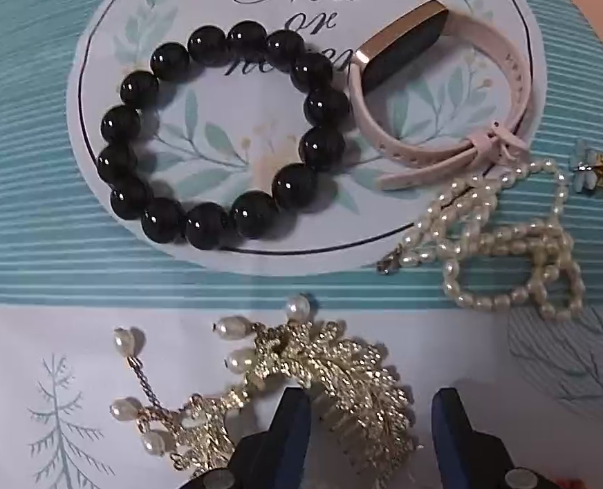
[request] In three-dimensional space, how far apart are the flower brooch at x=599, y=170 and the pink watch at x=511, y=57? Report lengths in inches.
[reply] 2.1 in.
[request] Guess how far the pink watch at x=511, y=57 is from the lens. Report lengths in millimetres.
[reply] 133 mm.
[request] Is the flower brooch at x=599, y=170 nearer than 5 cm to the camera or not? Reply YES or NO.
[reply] NO.
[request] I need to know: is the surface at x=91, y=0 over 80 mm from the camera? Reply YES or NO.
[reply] YES.
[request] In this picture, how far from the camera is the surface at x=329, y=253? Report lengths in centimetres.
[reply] 13.5 cm.
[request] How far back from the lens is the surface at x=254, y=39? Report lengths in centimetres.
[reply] 14.4 cm.
